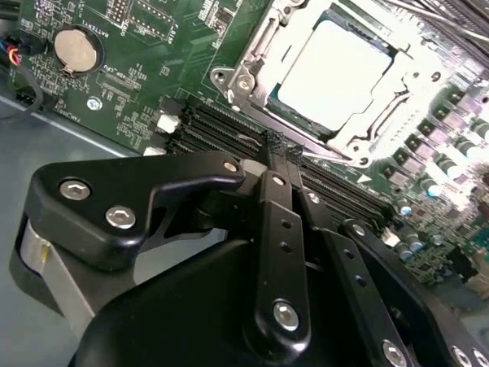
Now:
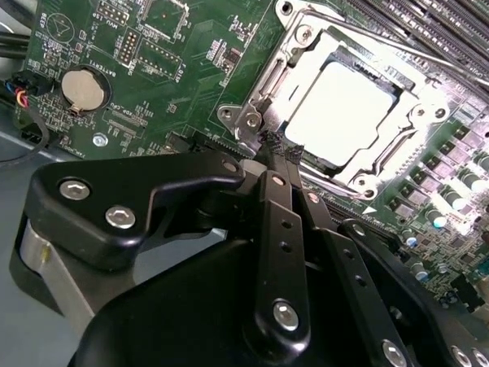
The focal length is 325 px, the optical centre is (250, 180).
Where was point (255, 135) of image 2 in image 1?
[248, 99]
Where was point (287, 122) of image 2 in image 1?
[280, 84]
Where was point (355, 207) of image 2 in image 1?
[349, 175]
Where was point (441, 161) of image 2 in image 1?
[436, 127]
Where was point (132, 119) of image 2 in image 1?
[125, 82]
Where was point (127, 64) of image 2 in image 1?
[119, 24]
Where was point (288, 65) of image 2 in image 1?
[280, 24]
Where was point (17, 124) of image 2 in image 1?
[12, 86]
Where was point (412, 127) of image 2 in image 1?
[407, 91]
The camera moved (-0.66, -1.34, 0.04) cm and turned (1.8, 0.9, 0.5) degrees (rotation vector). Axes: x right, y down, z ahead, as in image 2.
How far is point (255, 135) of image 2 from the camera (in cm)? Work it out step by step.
Same point in image 1: (248, 99)
Lens distortion: small
Corrected for the turn = (248, 99) rotated by (-1.8, -0.9, -0.5) degrees = (242, 110)
Shift in y = 110 - 135 = -25 px
Pixels from centre = 110 - 180 = -70 px
Depth = (focal length * move down - pixels from centre * move ahead) / shift = (325 * (-1.34) - (-70) * 0.04) / (-25) = (-435.5 - (-2.8)) / (-25) = -432.7 / (-25) = 17.3 cm
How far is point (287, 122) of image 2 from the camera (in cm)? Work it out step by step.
Same point in image 1: (280, 84)
Lens distortion: small
Corrected for the turn = (280, 84) rotated by (-1.8, -0.9, -0.5) degrees = (274, 95)
Shift in y = 95 - 122 = -27 px
Pixels from centre = 95 - 180 = -85 px
Depth = (focal length * move down - pixels from centre * move ahead) / shift = (325 * (-1.34) - (-85) * 0.04) / (-27) = (-435.5 - (-3.4)) / (-27) = -432.1 / (-27) = 16.0 cm
